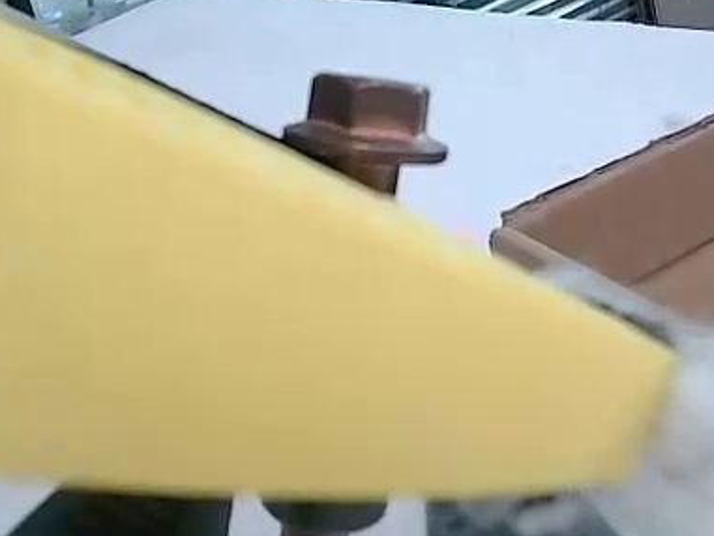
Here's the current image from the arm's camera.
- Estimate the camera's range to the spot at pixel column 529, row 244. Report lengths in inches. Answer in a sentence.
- The camera is separated from the spot at pixel column 529, row 244 by 8.4 inches.
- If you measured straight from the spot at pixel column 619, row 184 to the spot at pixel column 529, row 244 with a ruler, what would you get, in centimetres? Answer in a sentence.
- The actual distance between the spot at pixel column 619, row 184 and the spot at pixel column 529, row 244 is close to 4.6 centimetres.
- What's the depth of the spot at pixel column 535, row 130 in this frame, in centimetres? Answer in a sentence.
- Along the camera's viewing axis, the spot at pixel column 535, row 130 is 35.1 centimetres out.
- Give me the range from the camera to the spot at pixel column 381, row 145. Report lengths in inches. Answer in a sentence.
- The depth of the spot at pixel column 381, row 145 is 3.7 inches.
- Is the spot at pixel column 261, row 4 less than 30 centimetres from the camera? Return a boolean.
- false
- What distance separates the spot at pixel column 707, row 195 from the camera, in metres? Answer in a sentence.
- The camera is separated from the spot at pixel column 707, row 195 by 0.260 metres.
